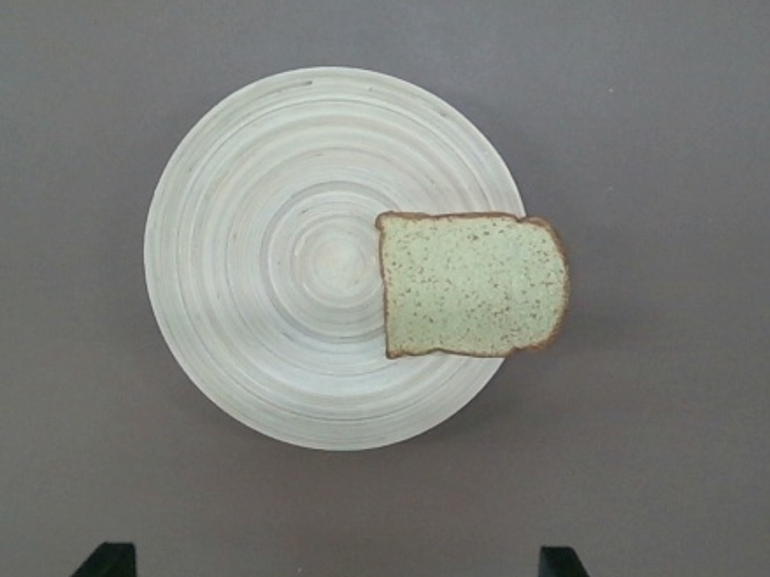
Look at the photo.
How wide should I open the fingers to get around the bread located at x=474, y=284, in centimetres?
14.1 centimetres.
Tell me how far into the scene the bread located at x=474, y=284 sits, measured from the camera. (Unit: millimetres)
511 millimetres.
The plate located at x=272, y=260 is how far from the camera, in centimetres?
55.1 centimetres.
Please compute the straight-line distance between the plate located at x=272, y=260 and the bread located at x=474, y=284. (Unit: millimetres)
164 millimetres.
